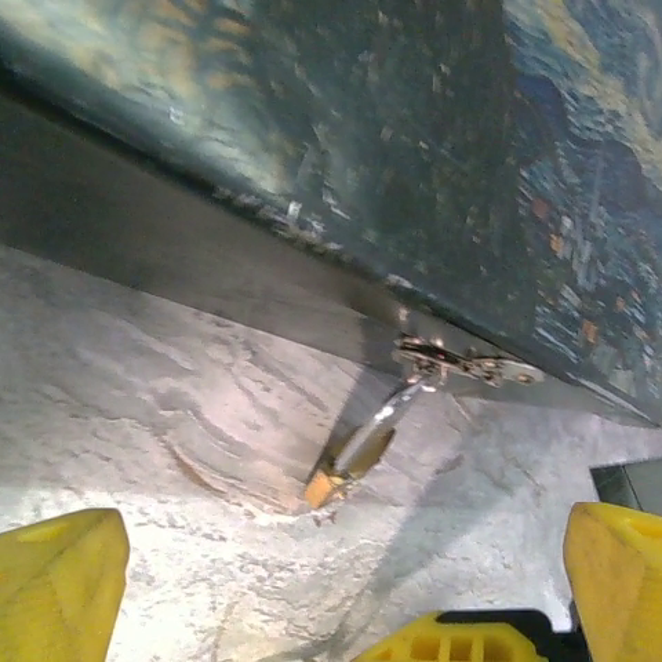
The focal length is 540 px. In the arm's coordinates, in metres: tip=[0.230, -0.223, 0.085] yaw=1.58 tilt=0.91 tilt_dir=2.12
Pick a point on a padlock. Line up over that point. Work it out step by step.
Padlock: pixel (356, 447)
Spot straight below the gripper: (140, 459)
Gap right in the image ≈ 0.045 m
Gap up in the image ≈ 0.001 m
Image right, in the arm's axes = (cos(yaw), sin(yaw)) = (cos(1.58), sin(1.58)) = (-0.009, 1.000)
Image up, in the arm's axes = (-sin(yaw), cos(yaw)) = (-1.000, -0.009)
Move = gap right × image right + gap up × image up = 0.045 × (-0.009, 1.000) + 0.001 × (-1.000, -0.009) = (-0.001, 0.045) m
New position = tip + move = (0.230, -0.223) + (-0.001, 0.045) = (0.229, -0.178) m
Distance to move = √((-0.001)² + 0.045²) = 0.045 m
Lined up before the move (within 0.02 m)? 0.045 ≥ 0.02, so no
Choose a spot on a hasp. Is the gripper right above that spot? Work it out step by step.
Hasp: pixel (459, 362)
Spot straight below the gripper: (140, 459)
Gap right in the image ≈ 0.042 m
Gap up in the image ≈ 0.027 m
Image right, in the arm's axes = (cos(yaw), sin(yaw)) = (cos(1.58), sin(1.58)) = (-0.009, 1.000)
Image up, in the arm's axes = (-sin(yaw), cos(yaw)) = (-1.000, -0.009)
Move = gap right × image right + gap up × image up = 0.042 × (-0.009, 1.000) + 0.027 × (-1.000, -0.009) = (-0.027, 0.042) m
New position = tip + move = (0.230, -0.223) + (-0.027, 0.042) = (0.203, -0.181) m
Distance to move = √((-0.027)² + 0.042²) = 0.050 m
Lined up (within 0.02 m)? 0.050 ≥ 0.02, so no
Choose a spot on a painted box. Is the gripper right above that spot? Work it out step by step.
Painted box: pixel (466, 153)
Spot straight below the gripper: (140, 459)
Gap right in the image ≈ 0.016 m
Gap up in the image ≈ 0.065 m
Image right, in the arm's axes = (cos(yaw), sin(yaw)) = (cos(1.58), sin(1.58)) = (-0.009, 1.000)
Image up, in the arm's axes = (-sin(yaw), cos(yaw)) = (-1.000, -0.009)
Move = gap right × image right + gap up × image up = 0.016 × (-0.009, 1.000) + 0.065 × (-1.000, -0.009) = (-0.065, 0.015) m
New position = tip + move = (0.230, -0.223) + (-0.065, 0.015) = (0.165, -0.208) m
Distance to move = √((-0.065)² + 0.015²) = 0.067 m
Lined up (within 0.02 m)? 0.067 ≥ 0.02, so no
